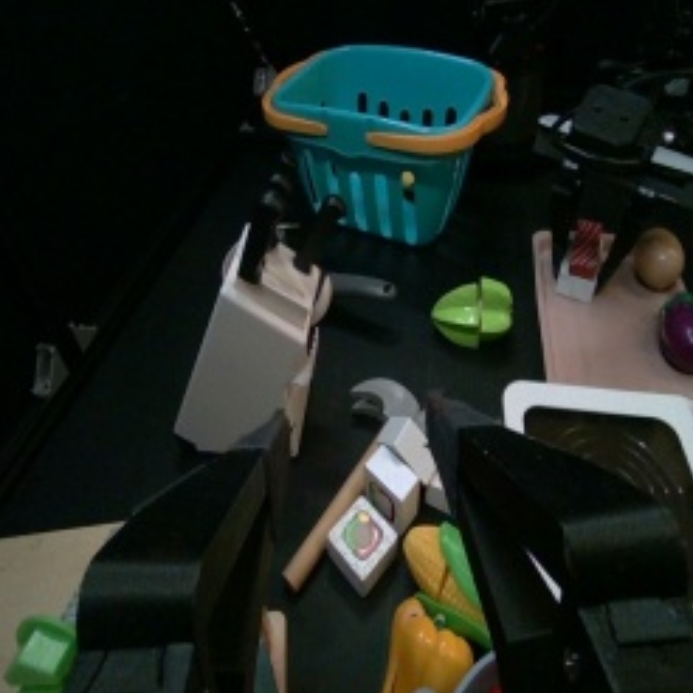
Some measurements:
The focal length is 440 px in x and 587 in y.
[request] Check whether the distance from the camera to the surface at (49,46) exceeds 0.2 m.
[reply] yes
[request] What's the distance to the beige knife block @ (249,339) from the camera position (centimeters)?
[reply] Depth: 30.6 cm.
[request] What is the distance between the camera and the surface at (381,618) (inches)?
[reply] The camera is 11.6 in from the surface at (381,618).
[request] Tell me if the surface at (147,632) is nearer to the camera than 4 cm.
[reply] no
